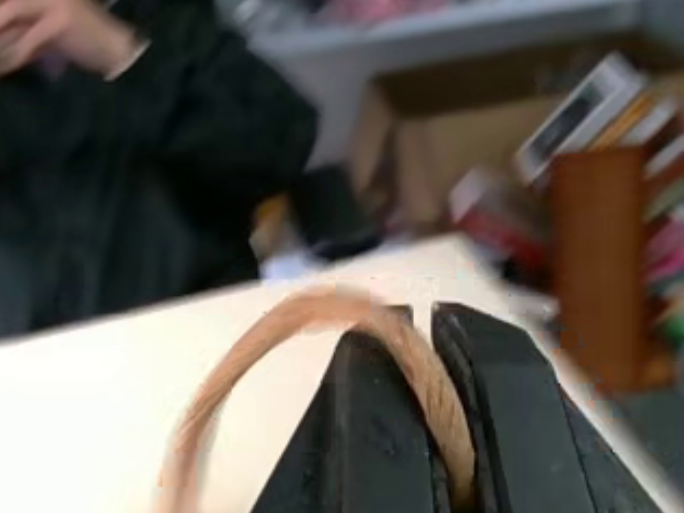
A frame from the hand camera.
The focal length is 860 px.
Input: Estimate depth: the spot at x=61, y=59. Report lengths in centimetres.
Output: 98.0
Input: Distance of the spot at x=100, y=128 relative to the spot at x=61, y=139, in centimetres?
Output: 5.4
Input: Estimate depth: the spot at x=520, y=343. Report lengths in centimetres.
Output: 8.4
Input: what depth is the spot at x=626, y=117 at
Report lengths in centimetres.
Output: 139.8
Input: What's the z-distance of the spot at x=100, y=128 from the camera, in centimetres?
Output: 91.3
